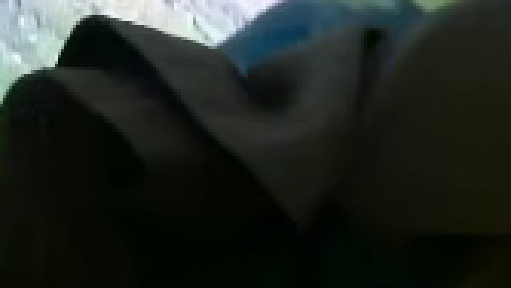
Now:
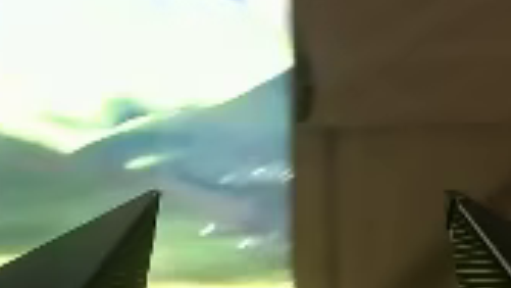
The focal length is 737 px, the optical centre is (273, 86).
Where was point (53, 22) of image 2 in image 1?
out of view
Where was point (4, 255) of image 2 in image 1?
out of view
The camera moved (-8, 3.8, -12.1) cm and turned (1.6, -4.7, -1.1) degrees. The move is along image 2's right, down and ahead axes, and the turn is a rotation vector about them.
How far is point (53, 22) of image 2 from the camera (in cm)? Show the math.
Match in image 1: out of view, so can't triangulate
Depth by eye ≈ 36.7 cm
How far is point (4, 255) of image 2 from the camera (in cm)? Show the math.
Match in image 1: out of view, so can't triangulate
Depth by eye ≈ 36.1 cm
